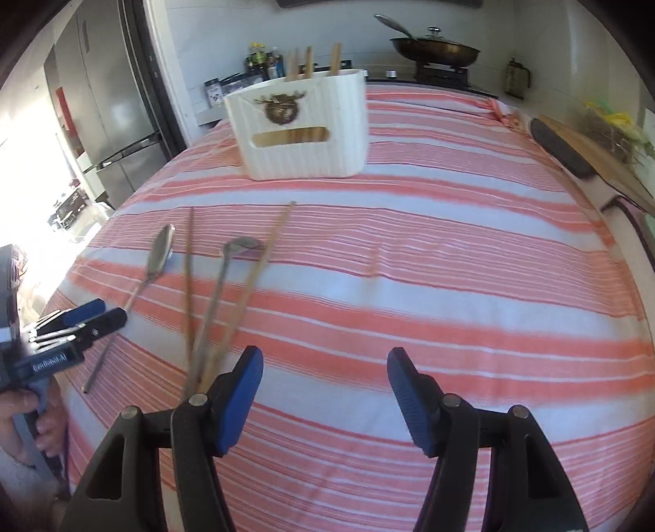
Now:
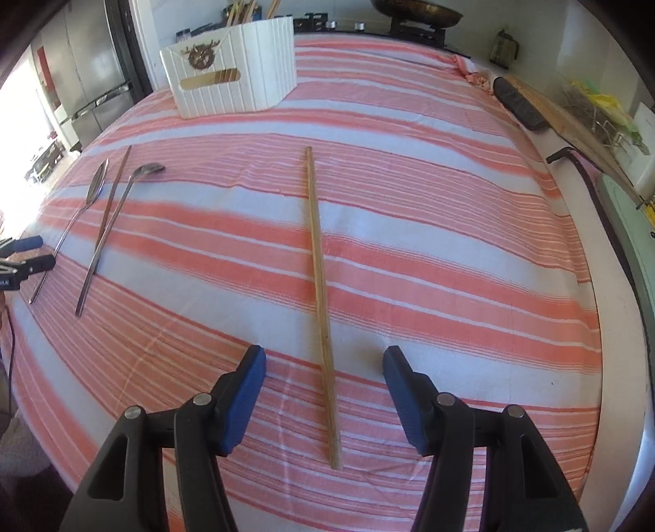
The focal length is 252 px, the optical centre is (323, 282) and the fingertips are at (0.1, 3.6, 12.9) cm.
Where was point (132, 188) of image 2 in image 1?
[229, 268]
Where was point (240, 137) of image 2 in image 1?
[344, 210]
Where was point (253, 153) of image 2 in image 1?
[375, 233]
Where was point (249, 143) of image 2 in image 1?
[363, 220]
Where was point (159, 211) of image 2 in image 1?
[292, 306]
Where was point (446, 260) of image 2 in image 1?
[566, 333]
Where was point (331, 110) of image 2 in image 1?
[423, 178]
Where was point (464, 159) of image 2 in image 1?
[548, 226]
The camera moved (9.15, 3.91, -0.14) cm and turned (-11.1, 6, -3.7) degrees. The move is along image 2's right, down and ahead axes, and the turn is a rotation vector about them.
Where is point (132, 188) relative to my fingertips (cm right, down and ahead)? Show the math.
Same point in image 1: (229, 268)
Lens distortion: too large to triangulate
Depth by eye ≈ 19.9 cm
Right of the camera ≈ -20.6 cm
Down from the camera ≈ -10.1 cm
From the fingertips = (right, down, depth) - fingertips = (-20.6, -10.1, 19.9) - (0.1, 3.6, 12.9) = (-20.7, -13.7, 7.0) cm
Between the fingers? no
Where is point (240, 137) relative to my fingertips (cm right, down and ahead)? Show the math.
Same point in image 1: (344, 210)
Lens distortion: too large to triangulate
Depth by eye ≈ 22.4 cm
Right of the camera ≈ -8.8 cm
Down from the camera ≈ -15.4 cm
From the fingertips = (right, down, depth) - fingertips = (-8.8, -15.4, 22.4) - (0.1, 3.6, 12.9) = (-8.9, -19.0, 9.5) cm
Between the fingers? no
